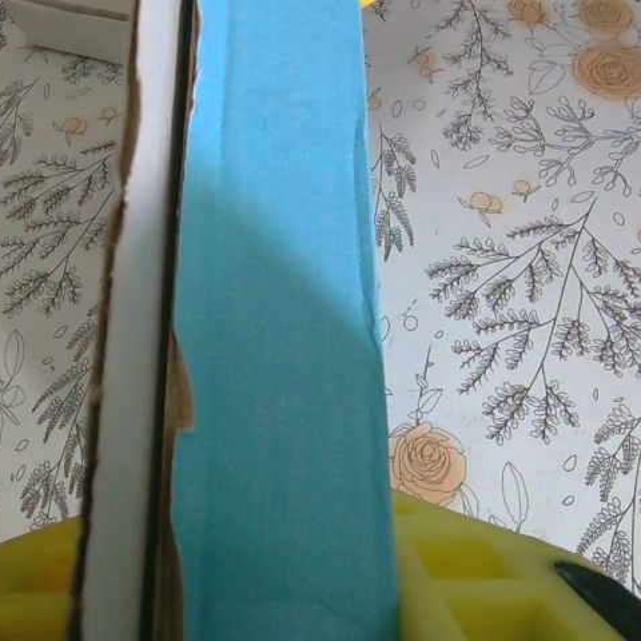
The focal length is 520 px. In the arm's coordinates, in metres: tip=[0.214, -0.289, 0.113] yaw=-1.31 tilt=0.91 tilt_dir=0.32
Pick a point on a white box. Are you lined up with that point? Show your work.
White box: pixel (82, 27)
Where the gripper would land if lowered vertically: (261, 511)
Error right in the picture ≈ -0.091 m
Error up in the picture ≈ 0.236 m
Picture right, in the arm's axes = (cos(yaw), sin(yaw)) = (cos(-1.31), sin(-1.31)) = (0.258, -0.966)
Picture up, in the arm's axes = (-sin(yaw), cos(yaw)) = (0.966, 0.258)
Move = error right × picture right + error up × picture up = -0.091 × (0.258, -0.966) + 0.236 × (0.966, 0.258) = (0.204, 0.149) m
Target = tip + move = (0.214, -0.289) + (0.204, 0.149) = (0.418, -0.140) m
Length of the move = √(0.204² + 0.149²) = 0.253 m
Lined up (within 0.02 m)? 0.253 ≥ 0.02, so no
